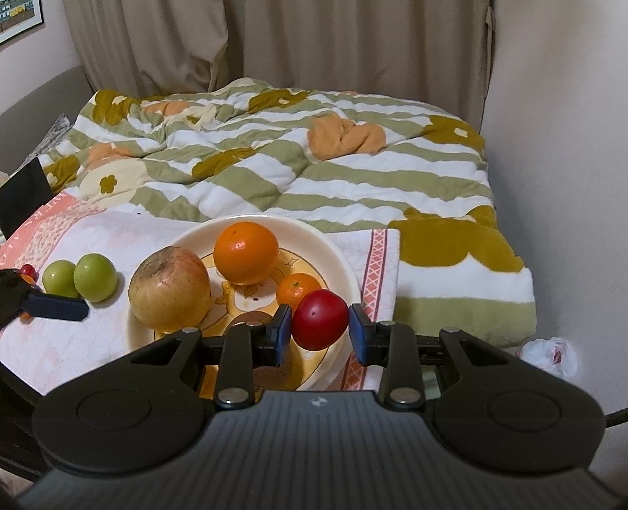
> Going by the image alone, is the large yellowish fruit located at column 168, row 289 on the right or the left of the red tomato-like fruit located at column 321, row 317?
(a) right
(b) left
b
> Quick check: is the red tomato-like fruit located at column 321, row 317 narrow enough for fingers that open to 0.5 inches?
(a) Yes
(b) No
b
